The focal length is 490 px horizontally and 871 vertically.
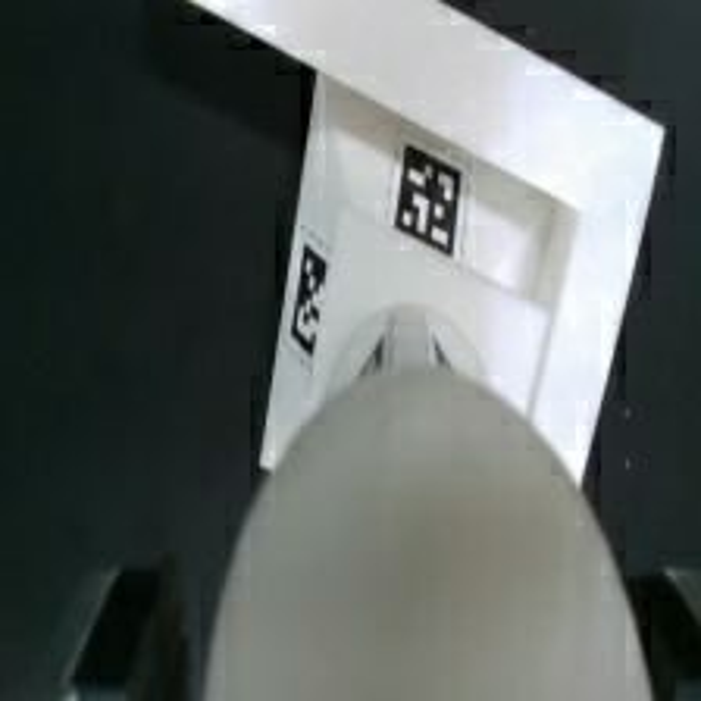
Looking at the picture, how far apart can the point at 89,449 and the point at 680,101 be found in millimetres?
240

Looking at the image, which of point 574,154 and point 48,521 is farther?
point 48,521

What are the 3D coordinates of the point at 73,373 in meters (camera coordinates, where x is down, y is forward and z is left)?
(0.007, 0.199, 0.113)

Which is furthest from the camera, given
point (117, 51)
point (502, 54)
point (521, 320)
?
point (117, 51)

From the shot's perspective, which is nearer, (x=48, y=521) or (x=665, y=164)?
(x=665, y=164)

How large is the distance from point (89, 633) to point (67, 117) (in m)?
0.143

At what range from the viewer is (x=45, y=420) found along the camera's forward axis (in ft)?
0.664

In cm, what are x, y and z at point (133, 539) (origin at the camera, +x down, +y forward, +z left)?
(4.6, 20.9, 9.4)

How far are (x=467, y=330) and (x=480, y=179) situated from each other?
0.058 metres

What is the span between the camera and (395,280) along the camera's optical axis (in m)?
0.127

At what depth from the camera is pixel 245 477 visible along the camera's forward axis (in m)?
0.204

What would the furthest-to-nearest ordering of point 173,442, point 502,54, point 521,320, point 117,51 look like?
point 173,442
point 117,51
point 502,54
point 521,320

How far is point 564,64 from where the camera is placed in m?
0.179

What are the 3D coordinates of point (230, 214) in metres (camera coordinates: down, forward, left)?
(-0.028, 0.189, 0.048)

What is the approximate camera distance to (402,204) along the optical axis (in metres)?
0.168

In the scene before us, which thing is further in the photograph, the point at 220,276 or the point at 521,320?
the point at 220,276

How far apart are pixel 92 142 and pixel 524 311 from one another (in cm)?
15.8

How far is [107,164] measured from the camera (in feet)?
0.614

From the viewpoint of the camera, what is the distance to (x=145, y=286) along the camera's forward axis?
0.635ft

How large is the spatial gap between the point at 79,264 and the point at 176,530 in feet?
0.233

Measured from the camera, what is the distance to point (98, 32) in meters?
0.181

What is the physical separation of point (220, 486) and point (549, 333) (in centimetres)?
13.2

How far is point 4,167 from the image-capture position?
0.617 feet
